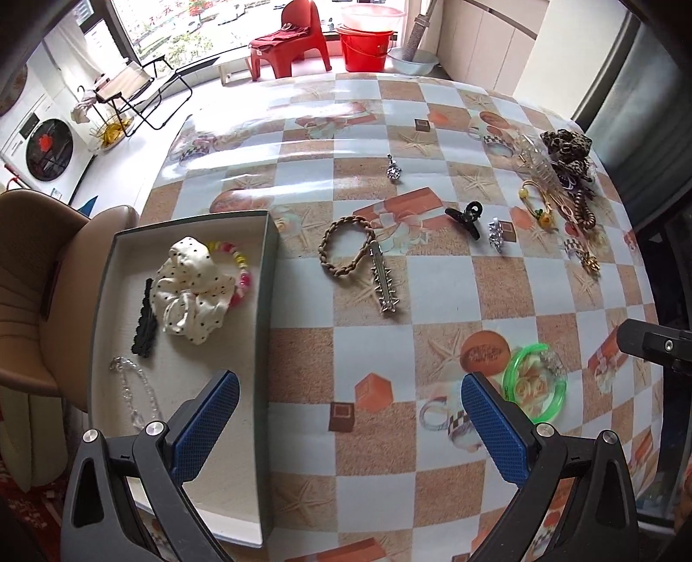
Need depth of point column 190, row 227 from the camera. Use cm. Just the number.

23

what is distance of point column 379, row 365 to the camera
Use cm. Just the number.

21

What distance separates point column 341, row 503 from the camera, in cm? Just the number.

18

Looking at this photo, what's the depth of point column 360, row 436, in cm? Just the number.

19

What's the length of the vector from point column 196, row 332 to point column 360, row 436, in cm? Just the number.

15

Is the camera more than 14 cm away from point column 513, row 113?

Yes

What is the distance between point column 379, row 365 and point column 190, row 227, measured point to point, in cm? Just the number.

22

